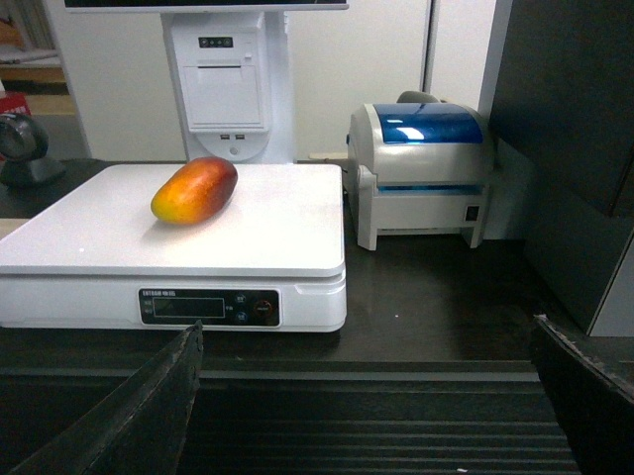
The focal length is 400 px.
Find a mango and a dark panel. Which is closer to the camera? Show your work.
Mango: at (195, 191), depth ~ 40.7 cm
Dark panel: at (575, 148), depth ~ 32.0 cm
Depths: 32.0 < 40.7
Closer: dark panel
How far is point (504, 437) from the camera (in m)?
0.43
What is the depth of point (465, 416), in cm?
41.7
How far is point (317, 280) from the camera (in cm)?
37.0
